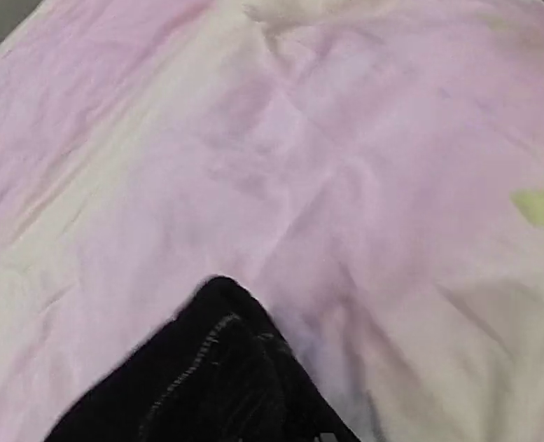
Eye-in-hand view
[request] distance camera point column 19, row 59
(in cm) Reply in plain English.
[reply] Seen from the camera, point column 19, row 59 lies at a depth of 72.4 cm.
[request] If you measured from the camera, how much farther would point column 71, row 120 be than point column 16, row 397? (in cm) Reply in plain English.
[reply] The depth offset of point column 71, row 120 relative to point column 16, row 397 is 23.9 cm.
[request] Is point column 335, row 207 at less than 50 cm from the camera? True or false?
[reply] true
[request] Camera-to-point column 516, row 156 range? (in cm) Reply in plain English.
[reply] The camera is separated from point column 516, row 156 by 20.9 cm.
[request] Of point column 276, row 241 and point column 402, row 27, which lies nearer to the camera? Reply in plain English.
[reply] Weighing point column 276, row 241 against point column 402, row 27 for camera distance, the nearer is point column 276, row 241.
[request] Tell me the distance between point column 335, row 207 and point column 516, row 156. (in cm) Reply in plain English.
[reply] The estimated distance from point column 516, row 156 to point column 335, row 207 is 9.4 cm.
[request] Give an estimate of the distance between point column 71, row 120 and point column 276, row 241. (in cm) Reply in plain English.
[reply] Measured point to point, point column 71, row 120 and point column 276, row 241 are 43.0 cm apart.
